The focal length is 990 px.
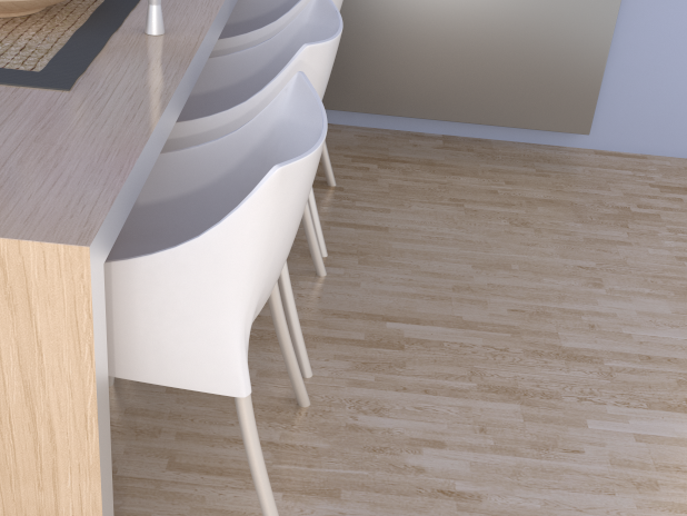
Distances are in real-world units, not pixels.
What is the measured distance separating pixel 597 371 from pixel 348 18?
162 cm

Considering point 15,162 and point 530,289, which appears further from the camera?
point 530,289

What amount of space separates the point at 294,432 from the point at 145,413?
0.33 meters

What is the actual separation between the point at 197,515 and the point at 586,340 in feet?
3.88

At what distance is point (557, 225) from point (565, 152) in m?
0.62

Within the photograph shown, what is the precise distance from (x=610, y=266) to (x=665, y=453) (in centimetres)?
85

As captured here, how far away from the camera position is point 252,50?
2.44m

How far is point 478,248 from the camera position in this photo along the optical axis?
2986 mm

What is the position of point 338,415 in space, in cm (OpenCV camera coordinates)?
(-1, 36, 223)

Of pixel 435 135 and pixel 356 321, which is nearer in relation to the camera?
pixel 356 321

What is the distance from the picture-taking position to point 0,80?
1.86 metres

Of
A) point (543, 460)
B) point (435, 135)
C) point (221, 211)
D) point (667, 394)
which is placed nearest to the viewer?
point (221, 211)

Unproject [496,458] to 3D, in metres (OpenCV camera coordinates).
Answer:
(0.33, 0.44, 2.15)

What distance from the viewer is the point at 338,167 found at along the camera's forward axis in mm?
3408

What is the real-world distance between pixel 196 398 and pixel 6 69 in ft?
2.70

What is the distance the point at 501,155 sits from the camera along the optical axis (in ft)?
11.9

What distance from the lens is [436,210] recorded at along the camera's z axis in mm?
3184

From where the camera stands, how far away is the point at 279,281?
224cm

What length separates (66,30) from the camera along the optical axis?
2.16 meters

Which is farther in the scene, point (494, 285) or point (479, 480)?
point (494, 285)

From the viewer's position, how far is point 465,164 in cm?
353

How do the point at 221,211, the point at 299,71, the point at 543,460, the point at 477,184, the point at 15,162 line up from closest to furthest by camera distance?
the point at 15,162 < the point at 299,71 < the point at 221,211 < the point at 543,460 < the point at 477,184

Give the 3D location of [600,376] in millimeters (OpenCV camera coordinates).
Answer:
(638, 294, 2461)
